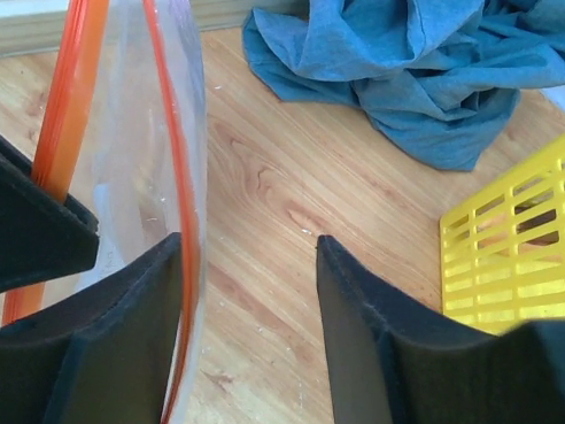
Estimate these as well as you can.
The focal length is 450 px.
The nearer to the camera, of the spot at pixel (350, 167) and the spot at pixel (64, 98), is the spot at pixel (64, 98).
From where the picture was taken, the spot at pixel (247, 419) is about 36.3 cm away.
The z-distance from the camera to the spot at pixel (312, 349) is 39.3 cm.
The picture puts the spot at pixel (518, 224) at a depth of 33.9 cm.
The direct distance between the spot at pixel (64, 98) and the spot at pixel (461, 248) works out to 37.0 cm.
